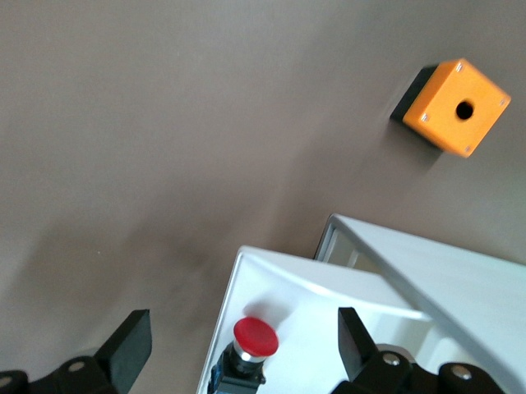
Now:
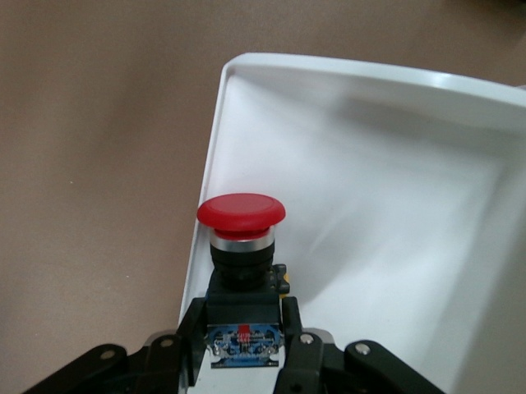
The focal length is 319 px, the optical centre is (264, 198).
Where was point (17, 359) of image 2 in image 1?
hidden
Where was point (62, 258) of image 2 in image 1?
[85, 306]
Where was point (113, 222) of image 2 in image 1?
[129, 281]
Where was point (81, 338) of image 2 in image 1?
hidden
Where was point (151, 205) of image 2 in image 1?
[160, 270]
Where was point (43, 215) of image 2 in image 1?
[73, 275]
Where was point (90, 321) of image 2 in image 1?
hidden
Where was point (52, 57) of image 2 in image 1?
[91, 164]
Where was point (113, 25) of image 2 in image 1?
[141, 144]
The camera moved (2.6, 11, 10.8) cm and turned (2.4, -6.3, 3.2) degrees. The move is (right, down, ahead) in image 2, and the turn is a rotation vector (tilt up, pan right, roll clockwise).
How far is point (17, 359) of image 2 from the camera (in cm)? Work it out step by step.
Match in image 1: hidden, so can't triangulate
Estimated depth ≈ 34.7 cm
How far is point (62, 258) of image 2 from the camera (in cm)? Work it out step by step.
Match in image 1: (85, 306)
Lens distortion: small
Corrected for the turn = (85, 306) rotated by (-2.4, 6.3, -3.2) degrees = (133, 324)
Shift in x = 133 - 62 = 71 px
Pixels from centre = 133 - 264 = -131 px
Depth = (focal length · move right - pixels from centre · move ahead) / shift = (319 · 2.6 - (-131) · 10.8) / 71 = (829.4 - (-1414.8)) / 71 = 2244.2 / 71 = 31.6 cm
